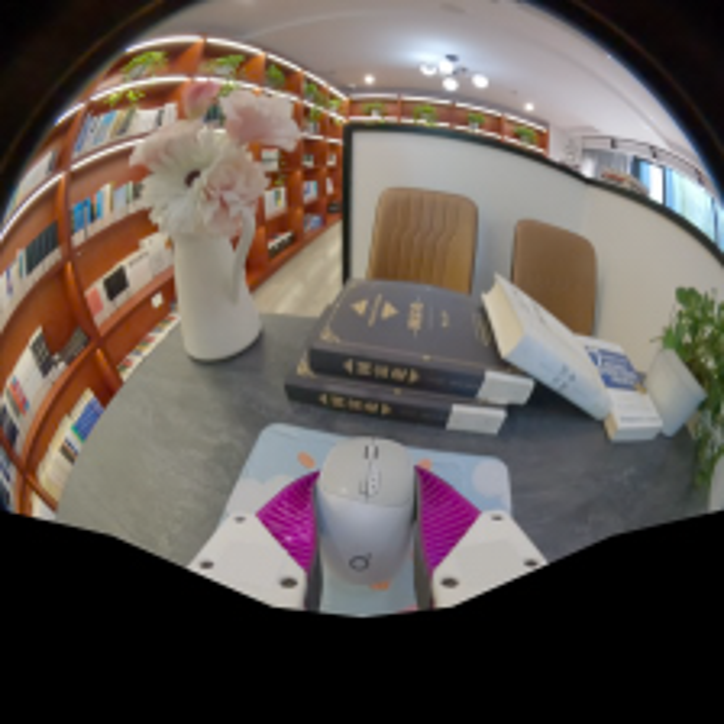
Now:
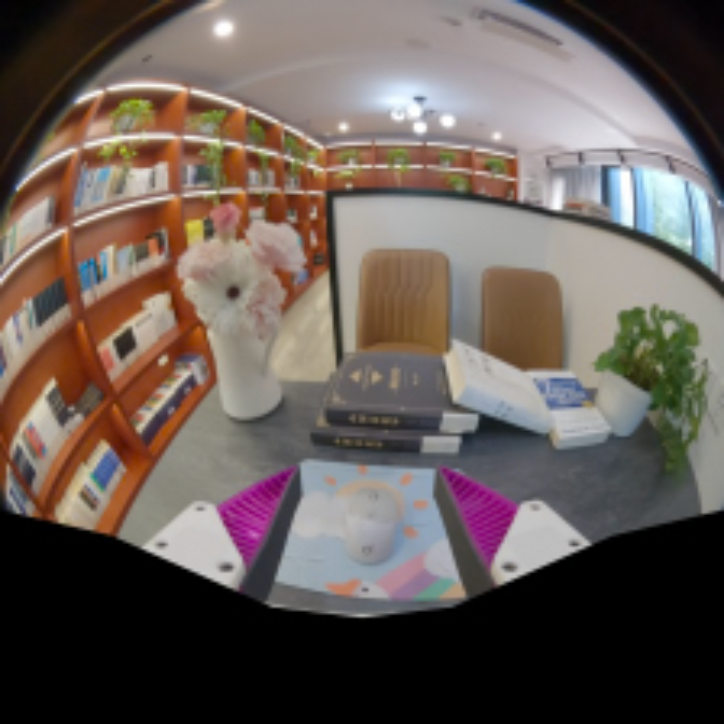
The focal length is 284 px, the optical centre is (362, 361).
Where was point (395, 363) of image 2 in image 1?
[417, 297]
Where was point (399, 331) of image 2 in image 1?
[415, 278]
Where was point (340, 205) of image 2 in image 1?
[359, 139]
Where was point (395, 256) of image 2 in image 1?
[418, 196]
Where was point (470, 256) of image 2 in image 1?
[500, 209]
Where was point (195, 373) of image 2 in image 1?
hidden
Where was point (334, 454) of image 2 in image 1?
[317, 418]
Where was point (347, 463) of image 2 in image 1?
[335, 435]
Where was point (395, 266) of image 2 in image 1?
[417, 206]
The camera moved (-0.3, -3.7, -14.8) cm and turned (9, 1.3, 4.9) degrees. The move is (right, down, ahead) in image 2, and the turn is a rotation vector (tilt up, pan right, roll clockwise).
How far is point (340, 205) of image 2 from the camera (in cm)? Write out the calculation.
In image 1: (359, 139)
Lens distortion: too large to triangulate
Estimated depth ≈ 121.2 cm
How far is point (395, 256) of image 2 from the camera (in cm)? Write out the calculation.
In image 1: (418, 196)
Lens distortion: too large to triangulate
Estimated depth ≈ 118.5 cm
